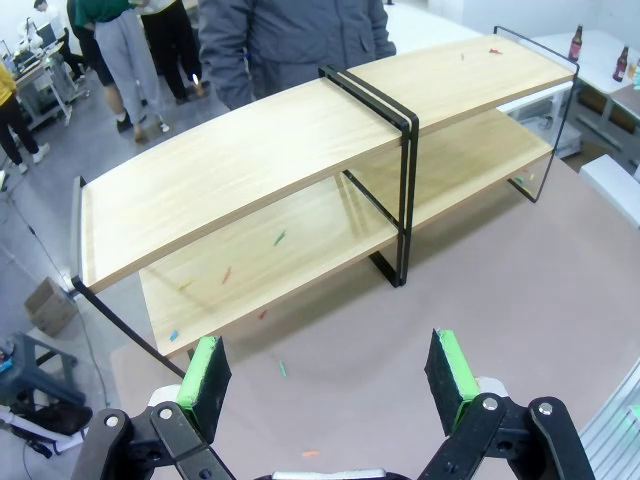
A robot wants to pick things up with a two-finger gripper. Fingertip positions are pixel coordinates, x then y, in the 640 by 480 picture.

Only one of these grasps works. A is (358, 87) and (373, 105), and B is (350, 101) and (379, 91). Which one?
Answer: B

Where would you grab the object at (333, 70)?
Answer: [[345, 103], [391, 94]]

